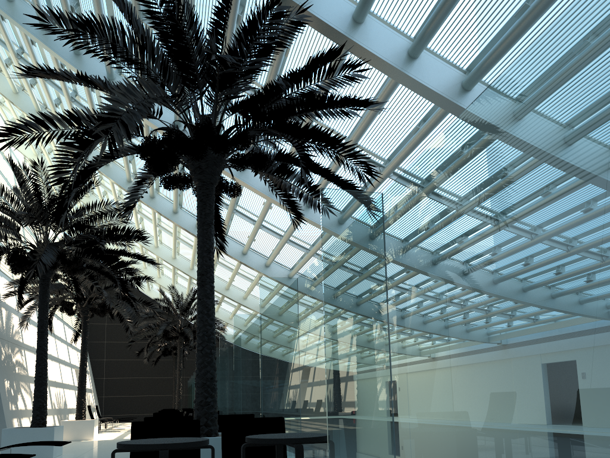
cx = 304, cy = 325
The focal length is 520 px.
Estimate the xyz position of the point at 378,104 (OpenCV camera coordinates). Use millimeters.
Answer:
(875, -2633, 6175)

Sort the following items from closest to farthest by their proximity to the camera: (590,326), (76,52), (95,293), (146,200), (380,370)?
(590,326) → (380,370) → (76,52) → (95,293) → (146,200)

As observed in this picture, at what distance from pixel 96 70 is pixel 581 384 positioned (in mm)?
13912

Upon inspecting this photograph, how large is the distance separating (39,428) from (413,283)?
10012 millimetres

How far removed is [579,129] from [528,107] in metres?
0.38

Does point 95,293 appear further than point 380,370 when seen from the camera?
Yes

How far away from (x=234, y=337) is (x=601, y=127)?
778cm

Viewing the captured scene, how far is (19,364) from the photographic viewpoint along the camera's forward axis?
685 inches

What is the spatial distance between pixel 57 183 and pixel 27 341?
15697 mm

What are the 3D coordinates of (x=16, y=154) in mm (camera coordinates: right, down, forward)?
(-13776, -8181, 24789)

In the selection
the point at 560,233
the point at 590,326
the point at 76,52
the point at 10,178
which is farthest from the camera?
the point at 10,178

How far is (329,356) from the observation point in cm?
378

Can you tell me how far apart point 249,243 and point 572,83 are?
16.2m

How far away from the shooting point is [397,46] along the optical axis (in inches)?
304

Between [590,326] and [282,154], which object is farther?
[282,154]

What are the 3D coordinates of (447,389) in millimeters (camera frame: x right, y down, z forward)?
(845, 376, 3088)

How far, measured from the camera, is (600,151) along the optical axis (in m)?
2.00

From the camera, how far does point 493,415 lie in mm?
2641

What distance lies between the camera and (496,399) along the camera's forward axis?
8.59ft

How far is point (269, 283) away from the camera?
670 centimetres

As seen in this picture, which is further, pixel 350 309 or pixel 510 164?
pixel 350 309

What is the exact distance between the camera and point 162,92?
244 inches

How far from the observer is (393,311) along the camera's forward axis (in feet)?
12.6
